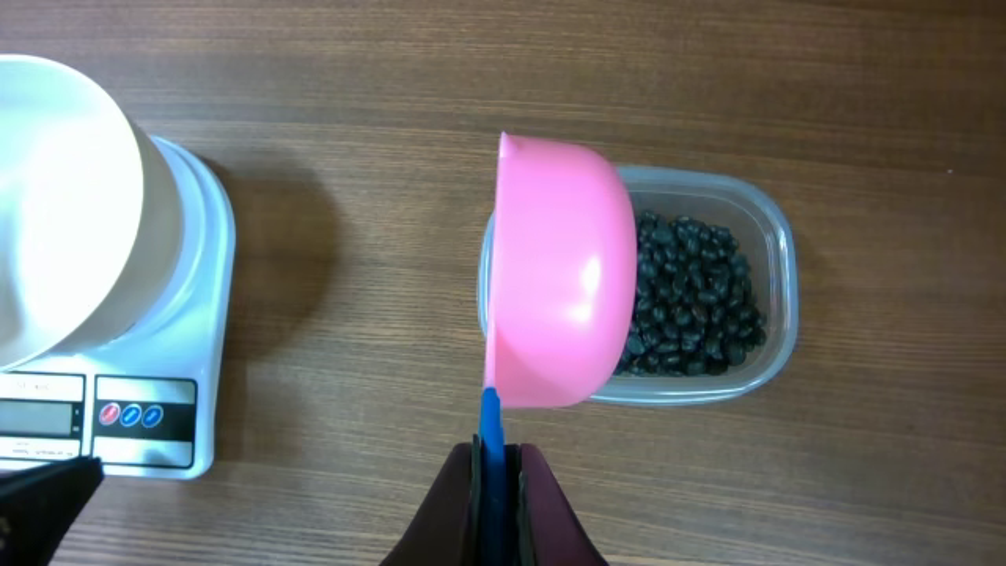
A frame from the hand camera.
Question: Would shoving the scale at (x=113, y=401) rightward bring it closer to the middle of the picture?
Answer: yes

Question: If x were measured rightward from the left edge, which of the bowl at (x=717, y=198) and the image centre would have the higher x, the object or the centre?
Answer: the object

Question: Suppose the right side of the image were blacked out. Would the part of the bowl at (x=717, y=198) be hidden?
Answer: yes

